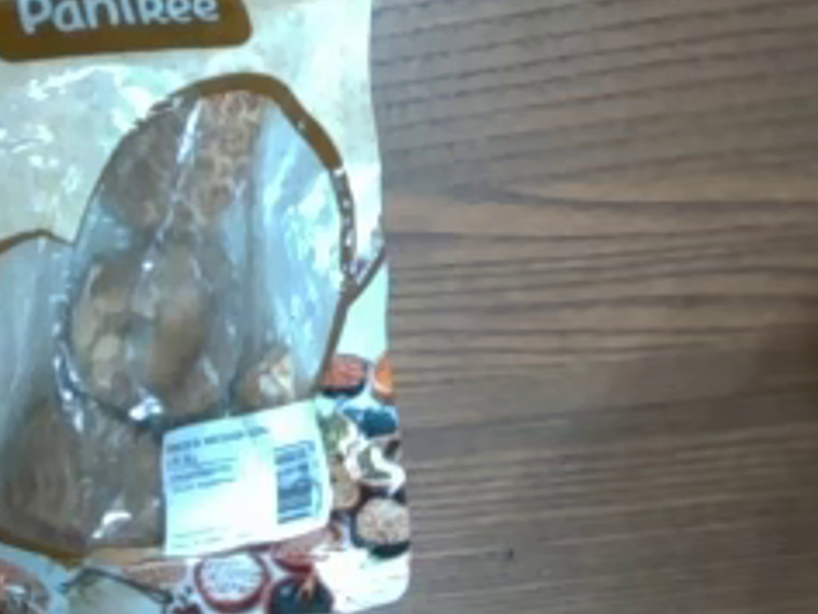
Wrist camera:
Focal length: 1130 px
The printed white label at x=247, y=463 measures 5 centimeters across.
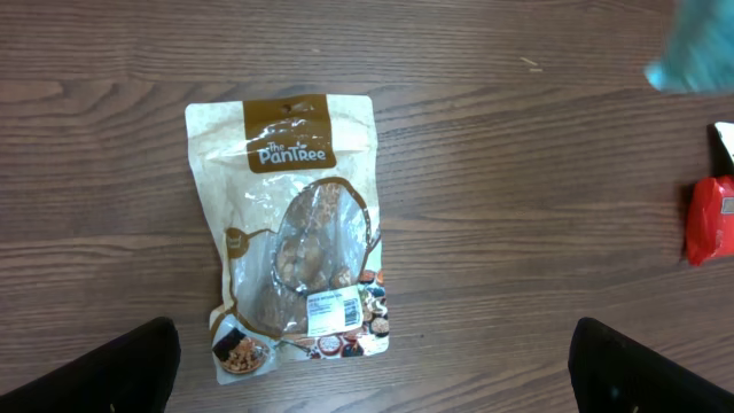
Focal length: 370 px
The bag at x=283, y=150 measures 13 centimeters across.
